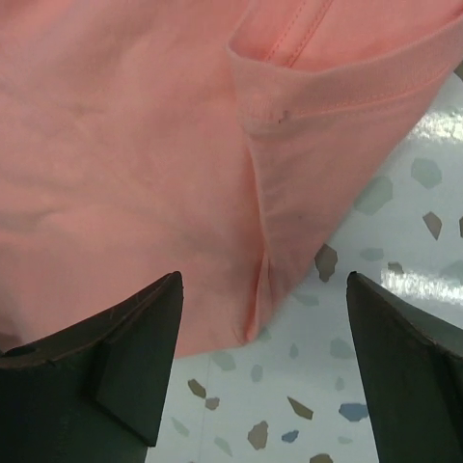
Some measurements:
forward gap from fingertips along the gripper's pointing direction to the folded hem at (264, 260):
1.1 inches.
